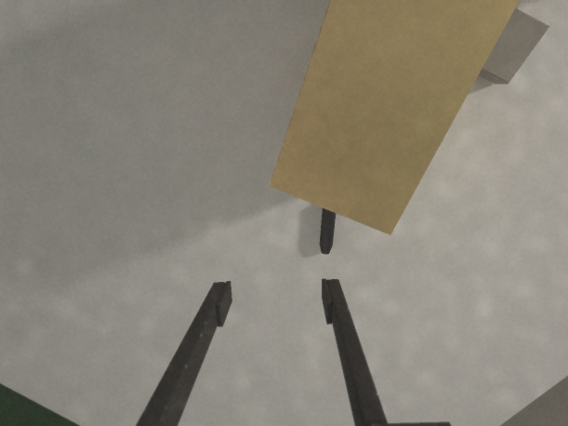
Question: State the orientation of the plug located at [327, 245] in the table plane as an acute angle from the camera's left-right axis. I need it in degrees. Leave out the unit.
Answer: 88

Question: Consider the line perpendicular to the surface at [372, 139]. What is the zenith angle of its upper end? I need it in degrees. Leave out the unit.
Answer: 0

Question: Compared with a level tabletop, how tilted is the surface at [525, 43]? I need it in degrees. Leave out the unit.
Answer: 0

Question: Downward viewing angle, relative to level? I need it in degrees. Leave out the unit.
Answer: 65

